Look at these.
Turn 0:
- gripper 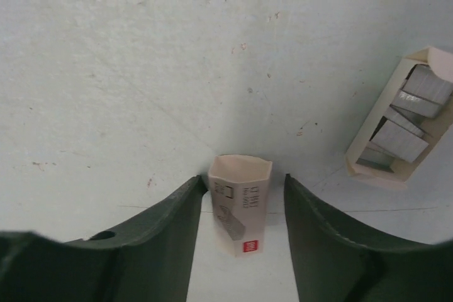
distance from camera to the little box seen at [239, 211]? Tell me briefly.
13.3 centimetres, roughly.
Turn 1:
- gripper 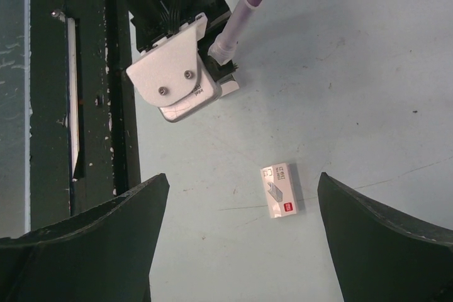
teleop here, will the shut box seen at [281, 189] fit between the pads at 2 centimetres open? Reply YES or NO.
NO.
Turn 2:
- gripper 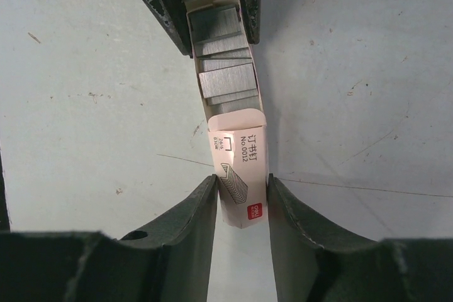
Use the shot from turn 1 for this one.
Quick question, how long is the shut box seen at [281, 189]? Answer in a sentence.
It's about 5.4 centimetres long.
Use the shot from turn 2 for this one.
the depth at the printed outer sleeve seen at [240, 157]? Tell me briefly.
Maybe 13.3 centimetres.
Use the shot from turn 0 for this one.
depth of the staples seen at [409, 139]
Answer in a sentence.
It's roughly 12.6 centimetres from the lens.
